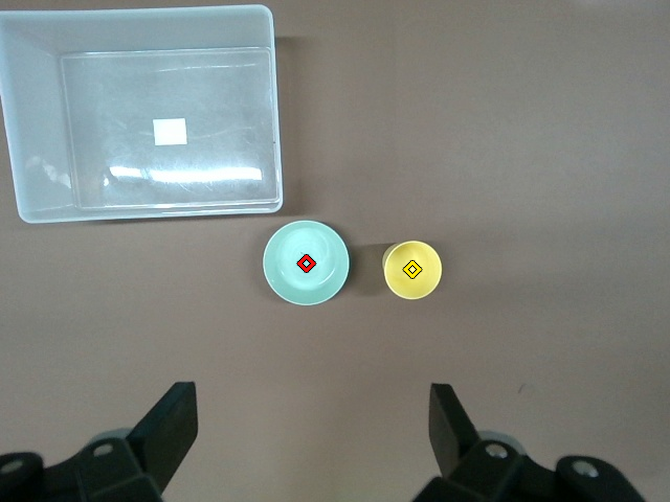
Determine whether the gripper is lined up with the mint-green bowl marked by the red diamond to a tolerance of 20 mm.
no
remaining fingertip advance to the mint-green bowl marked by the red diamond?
Estimated 446 mm.
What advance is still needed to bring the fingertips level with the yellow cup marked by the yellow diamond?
The yellow cup marked by the yellow diamond: 409 mm.
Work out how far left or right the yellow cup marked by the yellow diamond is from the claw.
That's 114 mm right.
